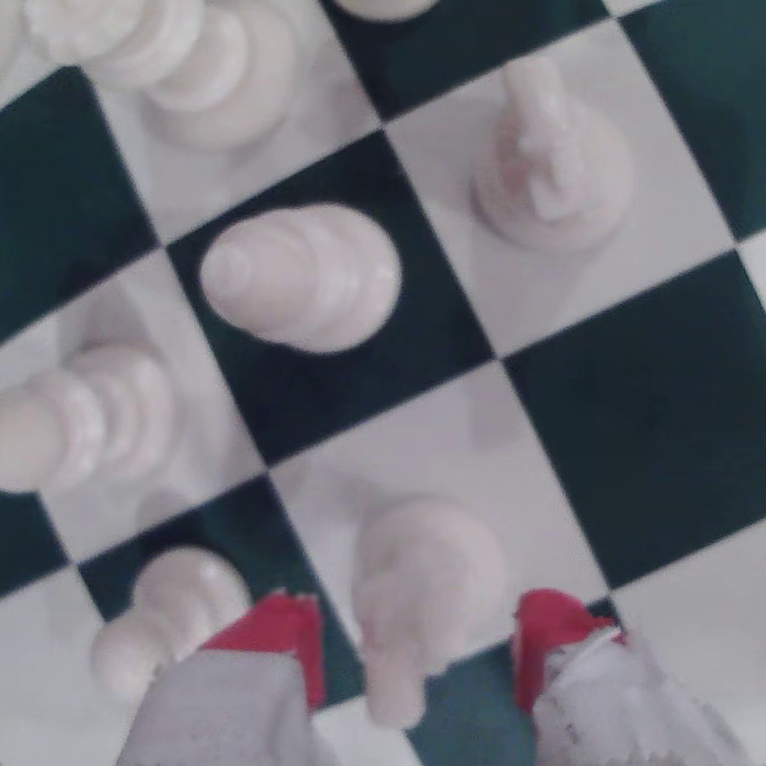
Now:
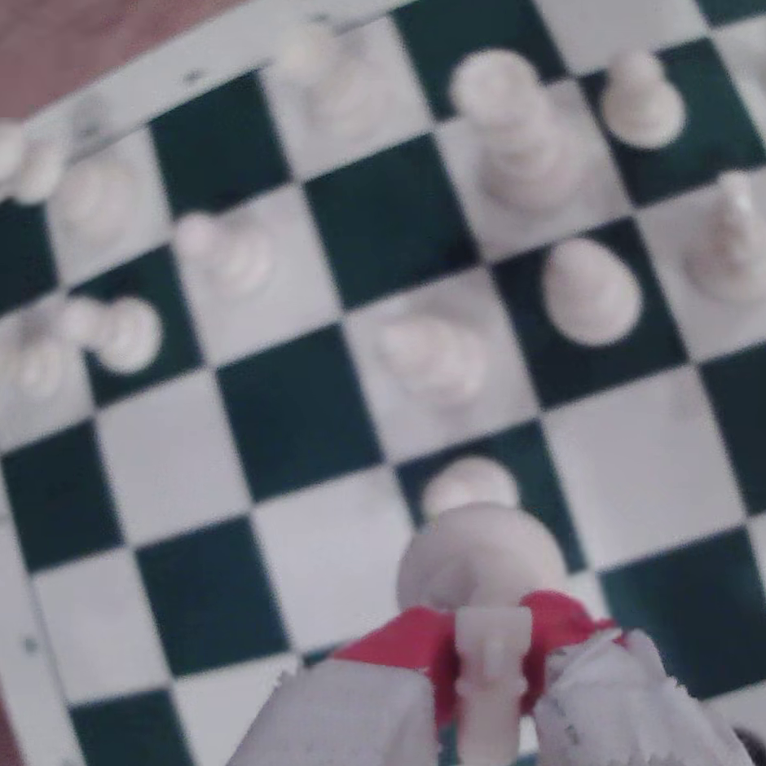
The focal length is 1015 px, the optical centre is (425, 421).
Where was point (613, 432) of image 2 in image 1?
[388, 482]
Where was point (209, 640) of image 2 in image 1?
out of view
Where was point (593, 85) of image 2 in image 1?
out of view
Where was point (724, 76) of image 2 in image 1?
out of view
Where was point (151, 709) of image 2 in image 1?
out of view
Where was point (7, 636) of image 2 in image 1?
out of view
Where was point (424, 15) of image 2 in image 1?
out of view
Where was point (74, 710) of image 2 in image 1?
out of view
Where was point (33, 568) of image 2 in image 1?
out of view
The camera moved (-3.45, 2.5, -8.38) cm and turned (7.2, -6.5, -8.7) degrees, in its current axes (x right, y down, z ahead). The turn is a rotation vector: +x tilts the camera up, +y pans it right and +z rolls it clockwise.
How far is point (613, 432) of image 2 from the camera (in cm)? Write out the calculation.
In image 1: (388, 482)
Lens distortion: small
With the camera's turn undone = (388, 482) rotated by (-7.2, 6.5, 8.7) degrees = (485, 614)
Parallax in y = 614 - 432 = 182 px
Pixels from centre = 614 - 421 = 193 px
Depth = (focal length * move down - pixels from centre * move ahead) / parallax = (1015 * 2.5 - 193 * (-8.38)) / 182 = (2537.5 - (-1617.34)) / 182 = 4154.84 / 182 = 22.8 cm
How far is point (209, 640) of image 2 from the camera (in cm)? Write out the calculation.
In image 1: out of view, so can't triangulate
Estimated depth ~ 24.8 cm
